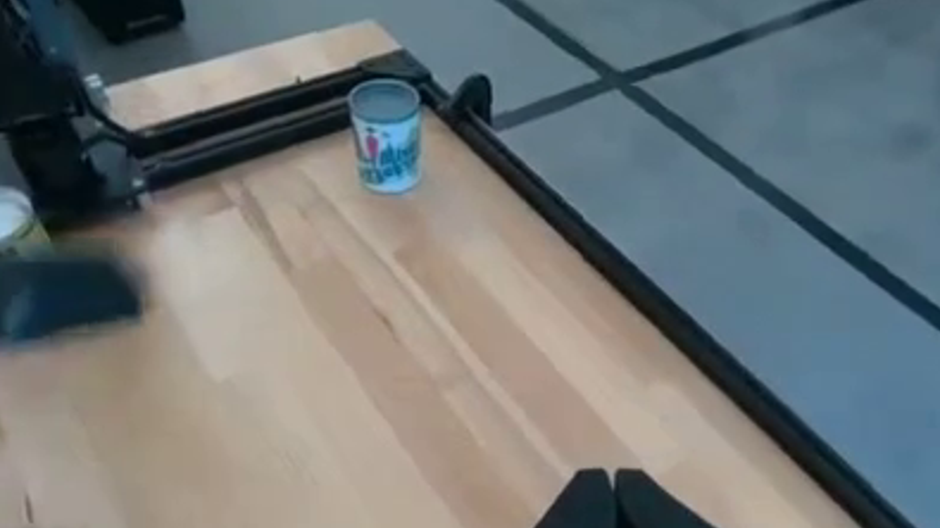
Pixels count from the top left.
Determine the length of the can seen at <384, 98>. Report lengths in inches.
4.1 inches
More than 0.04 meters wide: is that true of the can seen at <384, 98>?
yes
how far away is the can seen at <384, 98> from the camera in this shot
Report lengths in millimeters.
715 millimeters
